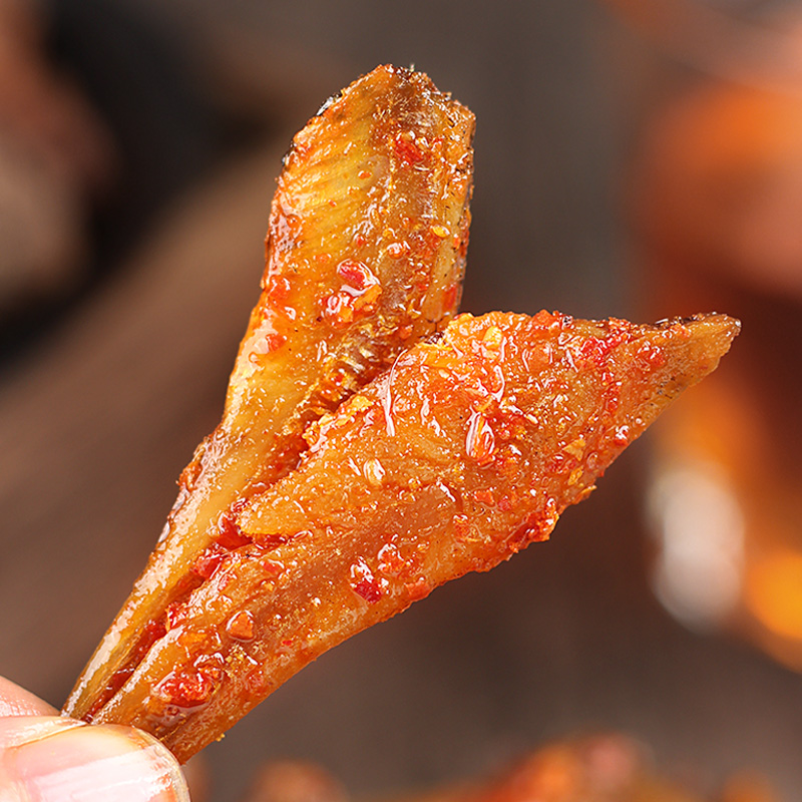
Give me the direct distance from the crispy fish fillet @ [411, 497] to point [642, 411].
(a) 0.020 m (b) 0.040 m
a
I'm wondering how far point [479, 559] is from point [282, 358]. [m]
0.023 m
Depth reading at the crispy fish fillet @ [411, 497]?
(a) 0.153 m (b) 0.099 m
b
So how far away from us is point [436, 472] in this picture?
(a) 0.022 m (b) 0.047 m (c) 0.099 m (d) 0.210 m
c
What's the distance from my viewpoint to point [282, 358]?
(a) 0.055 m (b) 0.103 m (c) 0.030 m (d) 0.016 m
b
